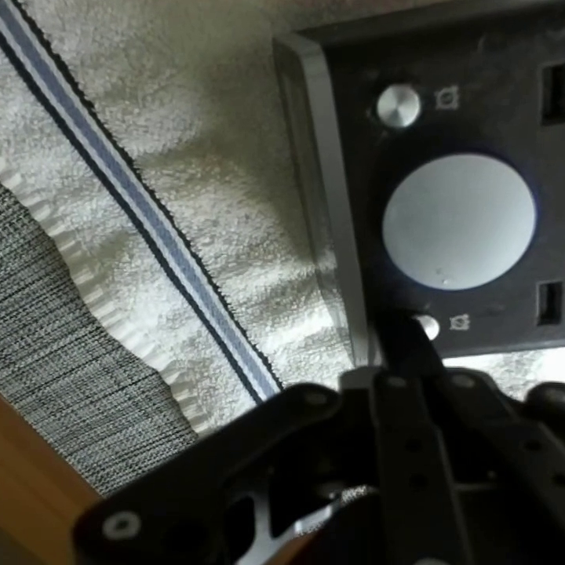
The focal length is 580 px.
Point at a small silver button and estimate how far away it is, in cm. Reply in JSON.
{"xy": [399, 107], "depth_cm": 13.8}
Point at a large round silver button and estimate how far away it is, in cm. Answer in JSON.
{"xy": [458, 222], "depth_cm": 14.9}
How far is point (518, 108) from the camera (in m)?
0.137
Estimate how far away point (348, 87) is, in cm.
13.8
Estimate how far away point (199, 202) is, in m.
0.226
